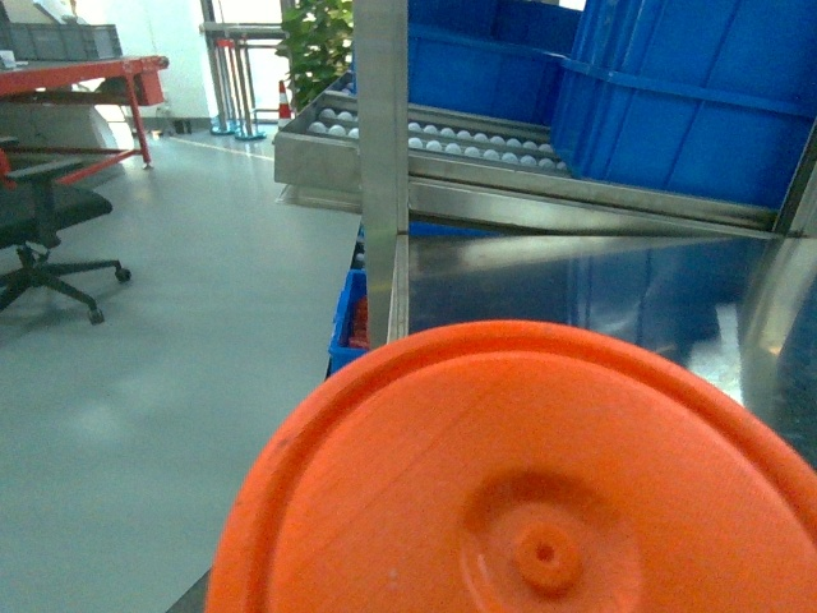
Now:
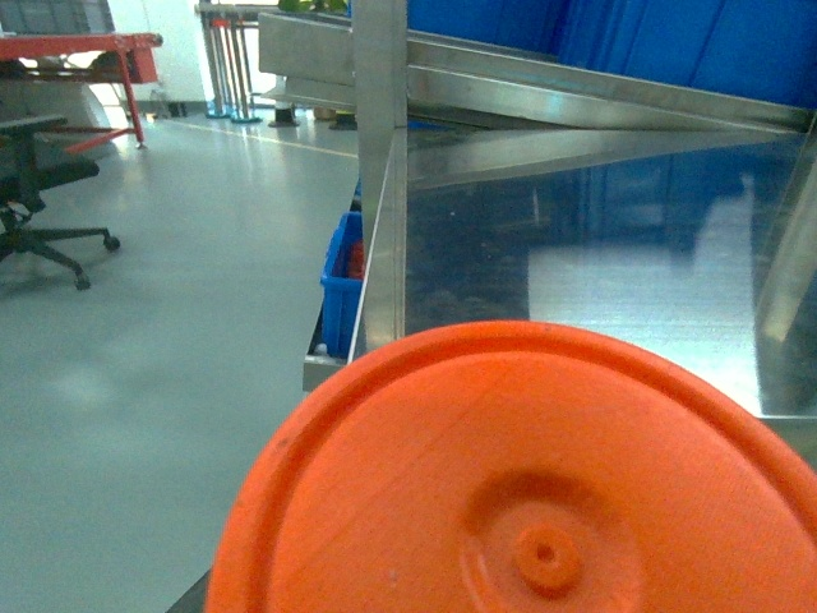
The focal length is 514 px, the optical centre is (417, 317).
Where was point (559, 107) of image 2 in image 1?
[546, 214]
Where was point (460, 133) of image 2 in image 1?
[457, 236]
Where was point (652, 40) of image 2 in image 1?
[631, 148]
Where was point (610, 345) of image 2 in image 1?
on the gripper
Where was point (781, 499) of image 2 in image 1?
on the gripper
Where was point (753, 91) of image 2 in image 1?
[723, 191]
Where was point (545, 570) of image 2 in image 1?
on the gripper
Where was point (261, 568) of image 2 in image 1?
on the gripper
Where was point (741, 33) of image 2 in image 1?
[710, 144]
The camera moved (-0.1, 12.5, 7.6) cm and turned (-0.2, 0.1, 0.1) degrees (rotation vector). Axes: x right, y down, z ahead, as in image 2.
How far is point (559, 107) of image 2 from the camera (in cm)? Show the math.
Match in image 1: (546, 214)
Lens distortion: small
Without the rotation = (546, 214) rotated by (0.2, -0.1, -0.1) degrees = (545, 212)
Shift in y = 212 - 107 = 105 px
Pixels from centre = 212 - 317 = -105 px
Depth = (focal length * move down - pixels from centre * move ahead) / shift = (514 * 12.5 - (-105) * 7.6) / 105 = (6425 - (-798)) / 105 = 7223 / 105 = 68.8 cm
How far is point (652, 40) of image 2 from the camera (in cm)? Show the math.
Match in image 1: (631, 148)
Lens distortion: small
Without the rotation = (631, 148) rotated by (0.2, -0.1, -0.1) degrees = (630, 146)
Shift in y = 146 - 40 = 106 px
Pixels from centre = 146 - 317 = -171 px
Depth = (focal length * move down - pixels from centre * move ahead) / shift = (514 * 12.5 - (-171) * 7.6) / 106 = (6425 - (-1299.6)) / 106 = 7724.6 / 106 = 72.9 cm
